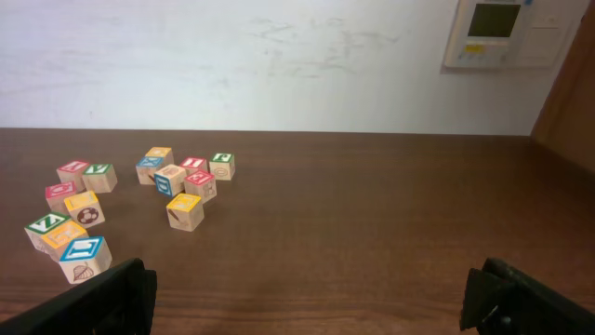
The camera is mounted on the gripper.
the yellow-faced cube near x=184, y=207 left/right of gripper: left
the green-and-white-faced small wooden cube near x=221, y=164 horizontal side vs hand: left
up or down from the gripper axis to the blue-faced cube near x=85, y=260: down
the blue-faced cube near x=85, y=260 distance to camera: 28 cm
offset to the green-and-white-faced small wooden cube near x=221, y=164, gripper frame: 11 cm to the left, 11 cm down, 34 cm forward
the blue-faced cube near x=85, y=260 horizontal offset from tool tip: 19 cm to the left
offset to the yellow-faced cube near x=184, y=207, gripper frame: 13 cm to the left, 12 cm down, 22 cm forward
